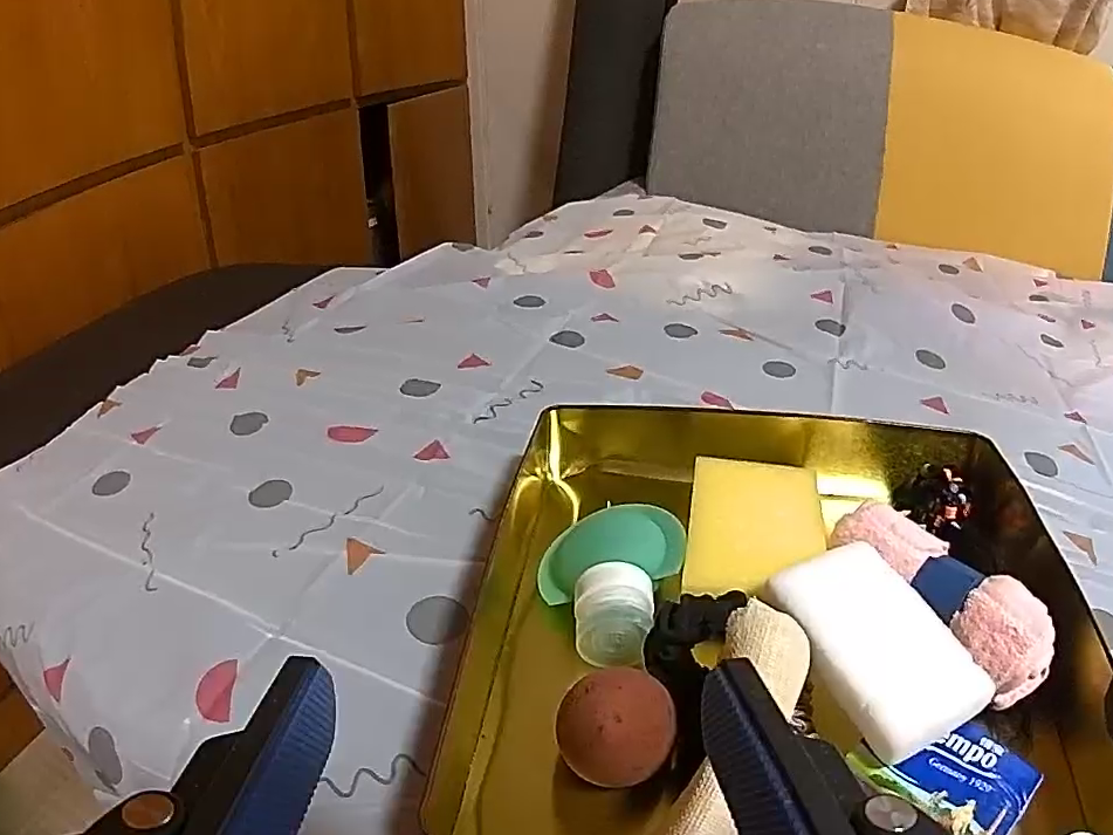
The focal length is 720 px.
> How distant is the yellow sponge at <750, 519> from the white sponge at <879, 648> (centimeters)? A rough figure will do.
around 10 centimeters
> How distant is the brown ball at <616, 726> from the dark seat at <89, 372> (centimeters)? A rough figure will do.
around 63 centimeters
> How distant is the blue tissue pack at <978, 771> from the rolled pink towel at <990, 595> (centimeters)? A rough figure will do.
around 8 centimeters
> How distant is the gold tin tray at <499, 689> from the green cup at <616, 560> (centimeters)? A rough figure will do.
around 8 centimeters
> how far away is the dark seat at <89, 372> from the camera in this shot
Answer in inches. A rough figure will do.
around 24 inches
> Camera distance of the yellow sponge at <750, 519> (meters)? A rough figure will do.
around 0.34 meters
